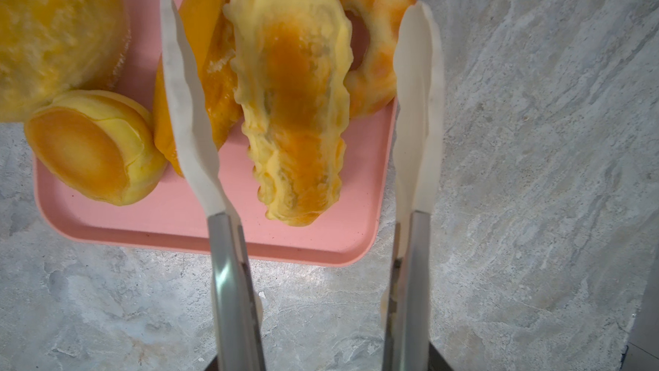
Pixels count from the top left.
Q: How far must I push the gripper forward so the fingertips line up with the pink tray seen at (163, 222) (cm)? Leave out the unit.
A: 11.8
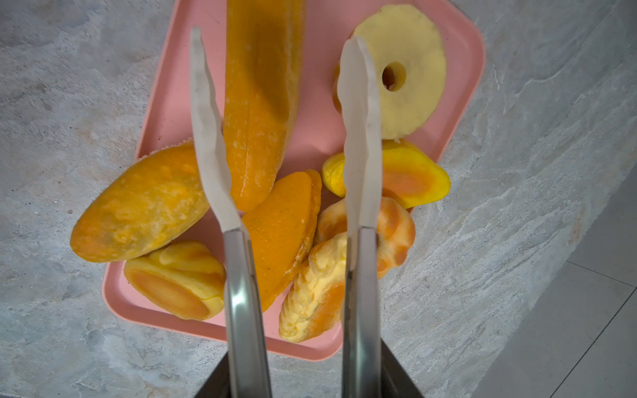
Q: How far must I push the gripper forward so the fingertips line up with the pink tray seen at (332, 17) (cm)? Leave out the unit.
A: 18.8
